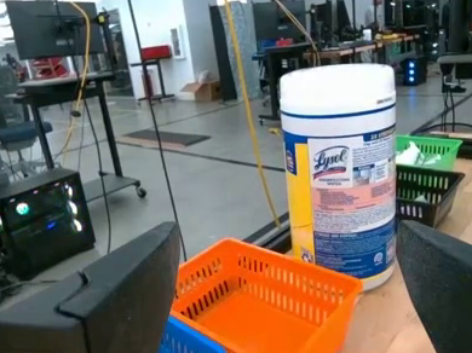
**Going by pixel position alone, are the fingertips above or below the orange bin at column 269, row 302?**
above

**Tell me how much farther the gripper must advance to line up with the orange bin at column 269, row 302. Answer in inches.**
approximately 8.4 inches

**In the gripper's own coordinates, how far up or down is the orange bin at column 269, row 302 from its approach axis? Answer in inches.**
down: 7.7 inches

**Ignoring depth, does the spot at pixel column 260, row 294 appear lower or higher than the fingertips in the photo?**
lower

